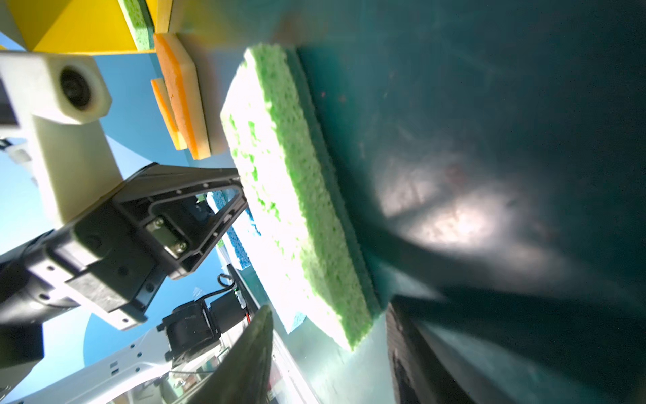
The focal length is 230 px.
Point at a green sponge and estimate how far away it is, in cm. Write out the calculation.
Pixel: (272, 132)
Opposite edges: (244, 53), (338, 343)
Apparent size = √((338 - 244)² + (343 - 53)²) = 305 px
Actual size ≈ 11.1 cm
Depth = focal length × actual size / apparent size = 230 × 11.1 / 305 = 8.4 cm
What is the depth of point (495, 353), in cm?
6.4
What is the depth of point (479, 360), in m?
0.069
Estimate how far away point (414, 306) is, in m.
0.084
